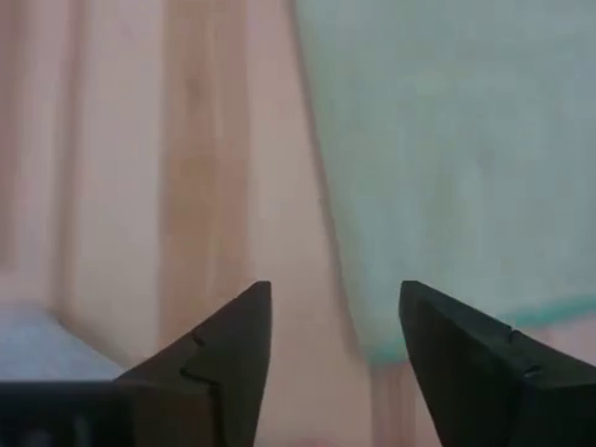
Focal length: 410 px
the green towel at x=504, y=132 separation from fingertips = 0.142 m
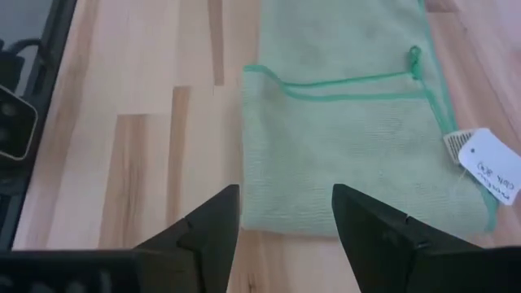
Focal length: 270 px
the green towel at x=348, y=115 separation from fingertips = 0.142 m
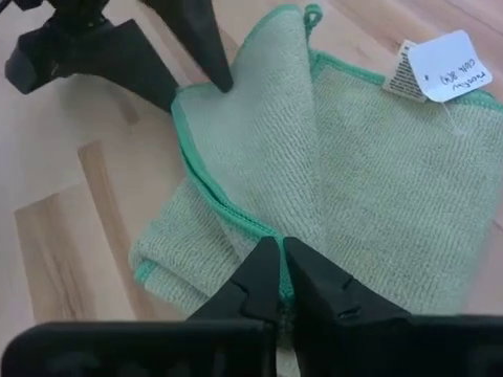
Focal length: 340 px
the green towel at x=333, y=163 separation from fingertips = 0.095 m
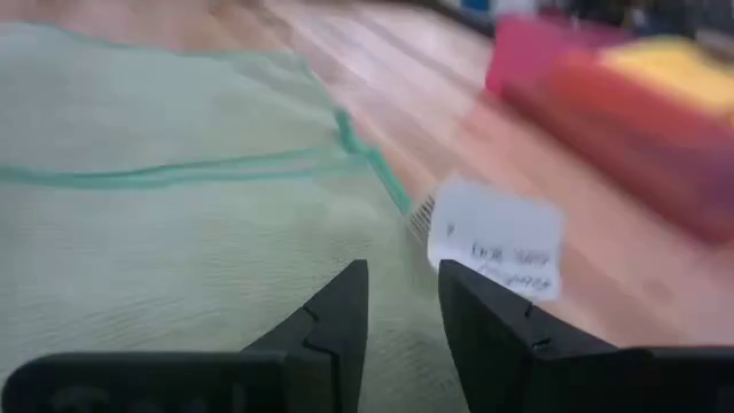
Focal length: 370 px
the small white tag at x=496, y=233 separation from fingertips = 0.042 m
